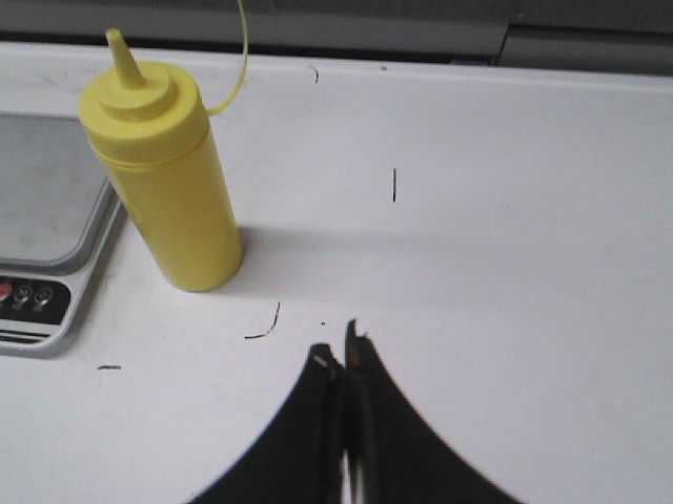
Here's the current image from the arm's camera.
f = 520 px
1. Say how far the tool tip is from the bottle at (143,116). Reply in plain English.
The straight-line distance between the gripper tips and the bottle is 0.193 meters.
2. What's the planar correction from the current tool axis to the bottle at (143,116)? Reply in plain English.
The alignment correction needed for the bottle at (143,116) in the gripper frame is 0.098 meters to the left and 0.038 meters up.
